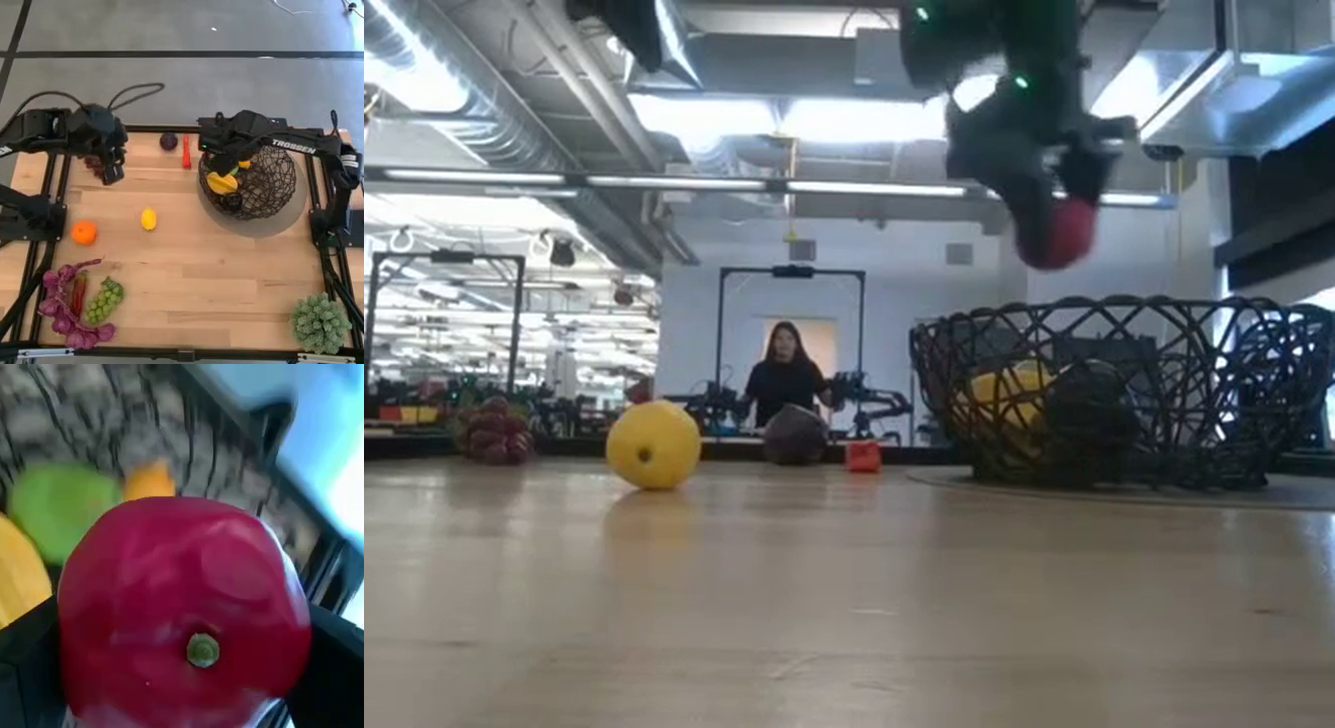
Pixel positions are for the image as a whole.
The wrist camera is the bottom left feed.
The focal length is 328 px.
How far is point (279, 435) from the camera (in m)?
0.359
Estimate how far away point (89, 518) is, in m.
0.210
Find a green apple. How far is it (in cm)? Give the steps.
Location: (61, 511)
Opposite edges: (27, 533), (90, 466)
Apparent span = sqrt((90 - 27)^2 + (533 - 466)^2) = 92 px
True span: about 6.0 cm
Depth = focal length * true span / apparent span = 328 * 6.0 / 92 = 21.4 cm
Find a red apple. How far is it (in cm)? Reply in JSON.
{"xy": [182, 612], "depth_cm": 6.6}
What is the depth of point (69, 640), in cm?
7.2
